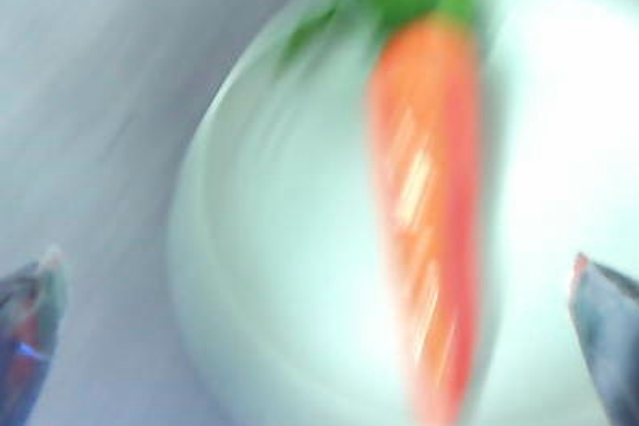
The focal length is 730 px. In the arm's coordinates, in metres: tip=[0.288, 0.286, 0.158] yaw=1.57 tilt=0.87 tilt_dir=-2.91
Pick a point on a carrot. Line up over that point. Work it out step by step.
Carrot: pixel (426, 186)
Spot straight below the gripper: (420, 381)
Offset right in the image ≈ 0.010 m
Offset up in the image ≈ 0.057 m
Image right, in the arm's axes = (cos(yaw), sin(yaw)) = (cos(1.57), sin(1.57)) = (0.001, 1.000)
Image up, in the arm's axes = (-sin(yaw), cos(yaw)) = (-1.000, 0.001)
Move = offset right × image right + offset up × image up = 0.010 × (0.001, 1.000) + 0.057 × (-1.000, 0.001) = (-0.057, 0.010) m
Target = tip + move = (0.288, 0.286) + (-0.057, 0.010) = (0.231, 0.296) m
Length of the move = √((-0.057)² + 0.010²) = 0.058 m
Lined up before moving (within 0.02 m)? 0.058 ≥ 0.02, so no
